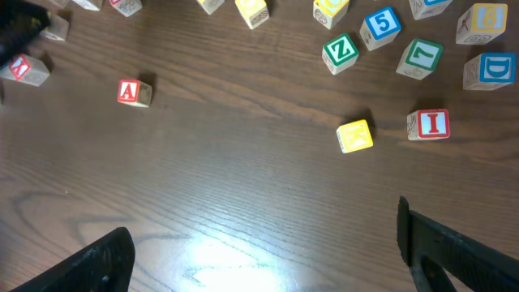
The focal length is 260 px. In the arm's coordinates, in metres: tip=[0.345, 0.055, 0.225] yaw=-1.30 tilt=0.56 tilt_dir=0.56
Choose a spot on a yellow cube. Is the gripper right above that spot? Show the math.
Yellow cube: pixel (354, 135)
Where the gripper would land: (291, 193)
Offset right in the picture ≈ 0.070 m
Offset up in the picture ≈ 0.066 m
Picture right, in the arm's axes = (cos(yaw), sin(yaw)) = (cos(-1.30), sin(-1.30)) = (0.267, -0.964)
Picture up, in the arm's axes = (-sin(yaw), cos(yaw)) = (0.964, 0.267)
Move = offset right · picture right + offset up · picture up = 0.070 · (0.267, -0.964) + 0.066 · (0.964, 0.267) = (0.082, -0.050) m
Target = tip + move = (0.345, 0.055) + (0.082, -0.050) = (0.427, 0.005) m
Length of the move = √(0.082² + (-0.050)²) = 0.096 m
Lined up (within 0.02 m)? 0.096 ≥ 0.02, so no
